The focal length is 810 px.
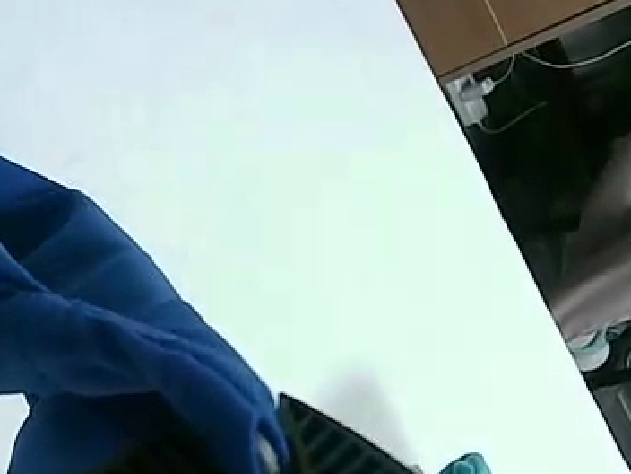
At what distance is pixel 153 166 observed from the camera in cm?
33.5

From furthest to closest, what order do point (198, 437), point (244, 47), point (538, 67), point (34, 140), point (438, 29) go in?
point (538, 67)
point (438, 29)
point (244, 47)
point (34, 140)
point (198, 437)

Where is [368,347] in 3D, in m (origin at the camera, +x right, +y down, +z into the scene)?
(0.027, 0.055, 0.402)

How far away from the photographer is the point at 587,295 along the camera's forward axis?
4.472 ft

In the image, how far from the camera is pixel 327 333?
38.4cm

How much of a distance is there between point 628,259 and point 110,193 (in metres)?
1.158

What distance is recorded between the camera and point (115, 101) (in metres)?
0.330

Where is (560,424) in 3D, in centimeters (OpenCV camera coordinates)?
(15.6, 11.9, 51.0)

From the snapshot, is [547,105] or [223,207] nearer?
[223,207]

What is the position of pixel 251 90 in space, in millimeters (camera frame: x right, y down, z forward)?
(-30, -68, 386)

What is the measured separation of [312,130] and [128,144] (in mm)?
111

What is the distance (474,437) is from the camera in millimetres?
446

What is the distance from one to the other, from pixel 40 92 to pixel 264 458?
0.756ft

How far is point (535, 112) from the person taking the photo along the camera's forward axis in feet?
5.823

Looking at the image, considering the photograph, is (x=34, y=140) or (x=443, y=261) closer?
(x=34, y=140)

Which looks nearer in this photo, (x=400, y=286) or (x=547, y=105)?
(x=400, y=286)

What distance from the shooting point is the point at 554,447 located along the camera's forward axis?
0.500 m

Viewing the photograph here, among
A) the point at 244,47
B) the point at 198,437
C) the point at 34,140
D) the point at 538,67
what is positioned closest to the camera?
the point at 198,437

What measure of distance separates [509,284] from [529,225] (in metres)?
1.195

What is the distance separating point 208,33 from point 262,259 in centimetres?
10.5

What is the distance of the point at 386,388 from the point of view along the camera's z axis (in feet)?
1.329

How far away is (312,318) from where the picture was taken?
1.246 ft

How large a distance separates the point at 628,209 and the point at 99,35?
119.6cm
